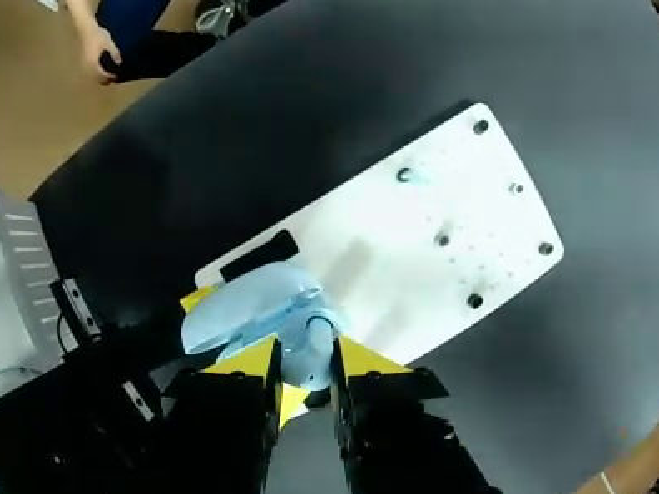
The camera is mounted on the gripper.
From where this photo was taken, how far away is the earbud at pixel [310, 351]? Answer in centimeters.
Roughly 10.9 centimeters.
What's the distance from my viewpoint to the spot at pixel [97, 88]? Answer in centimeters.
Roughly 109.1 centimeters.
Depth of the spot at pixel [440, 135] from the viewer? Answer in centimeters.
Roughly 27.2 centimeters.
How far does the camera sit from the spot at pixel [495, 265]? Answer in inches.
Roughly 10.8 inches.
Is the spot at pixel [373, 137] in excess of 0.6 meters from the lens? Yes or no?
No.
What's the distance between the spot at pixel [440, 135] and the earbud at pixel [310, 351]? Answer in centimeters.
Roughly 22.7 centimeters.
